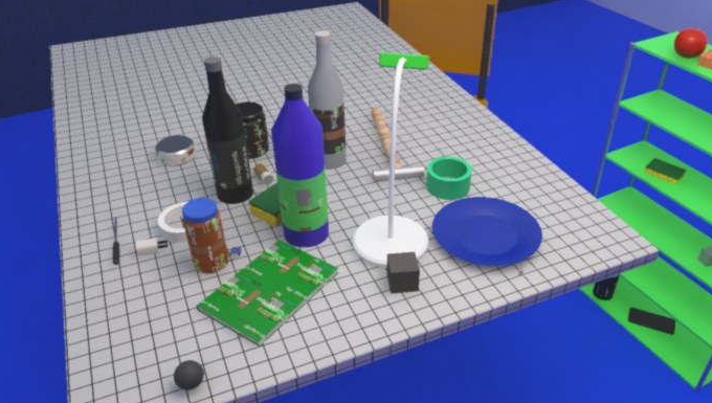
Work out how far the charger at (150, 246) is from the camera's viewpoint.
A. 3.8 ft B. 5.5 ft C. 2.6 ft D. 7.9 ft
A
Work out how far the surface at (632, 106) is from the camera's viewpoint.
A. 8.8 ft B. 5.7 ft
B
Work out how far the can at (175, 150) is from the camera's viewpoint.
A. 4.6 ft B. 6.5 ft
A
